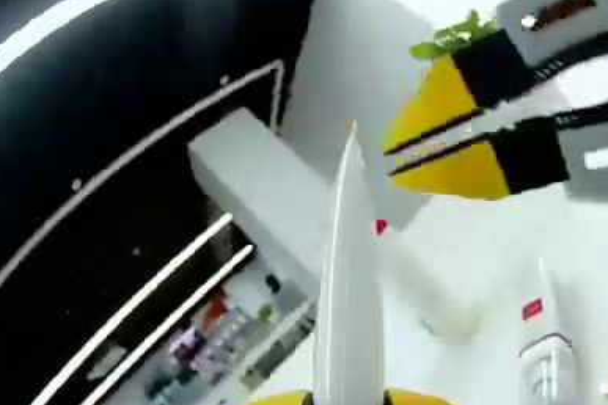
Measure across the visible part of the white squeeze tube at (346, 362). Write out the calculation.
Real size ~ 2.0 cm
Opposite edges: (314, 362), (382, 362)
Apparent size = 382 - 314 = 68 px
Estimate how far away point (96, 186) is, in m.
2.167
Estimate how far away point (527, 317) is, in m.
0.170
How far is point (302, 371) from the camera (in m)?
0.704
